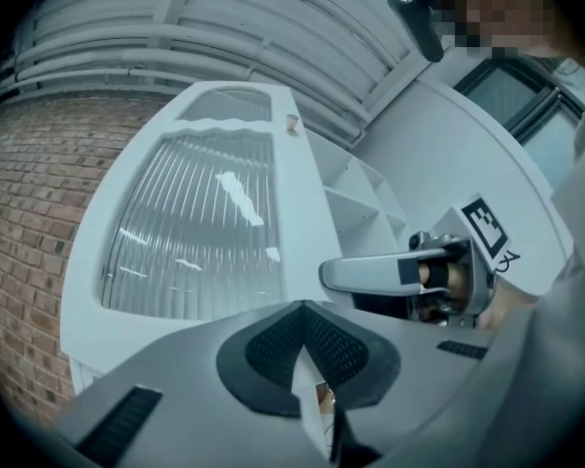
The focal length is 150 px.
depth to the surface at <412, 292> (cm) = 8.6
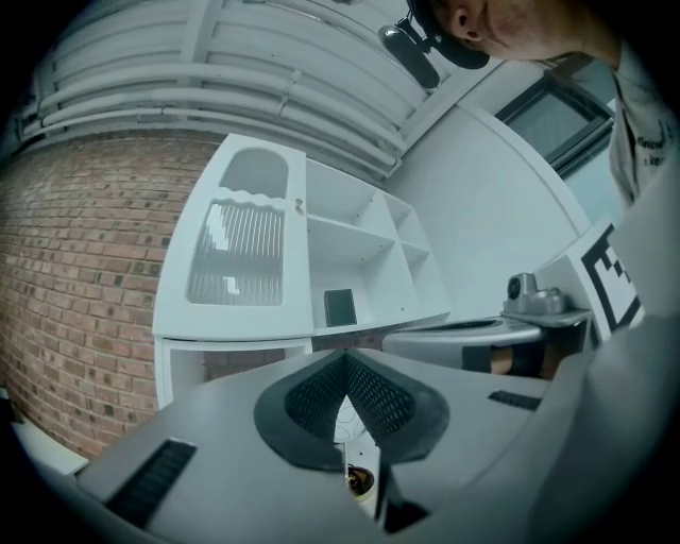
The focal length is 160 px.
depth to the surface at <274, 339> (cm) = 27.2
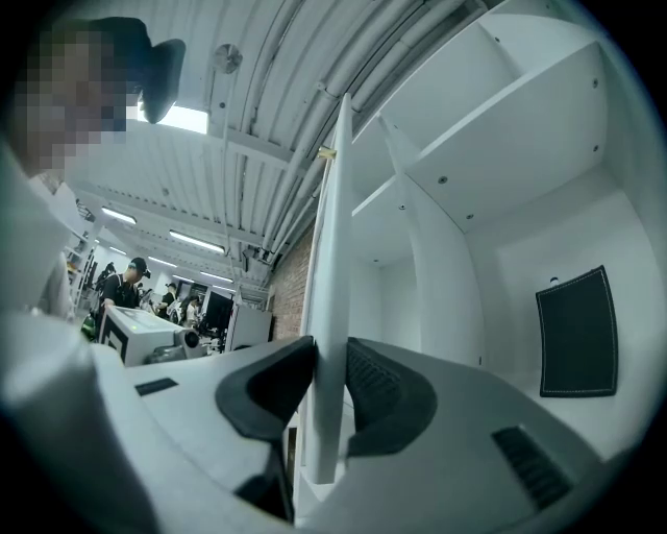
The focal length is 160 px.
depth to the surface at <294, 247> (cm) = 227.9
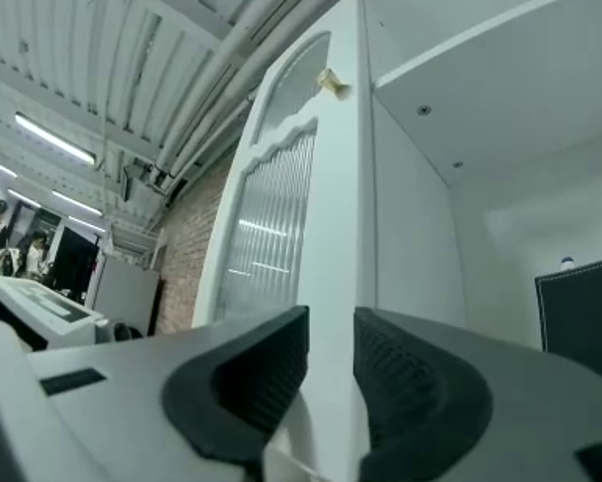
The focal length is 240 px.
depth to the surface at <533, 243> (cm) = 22.9
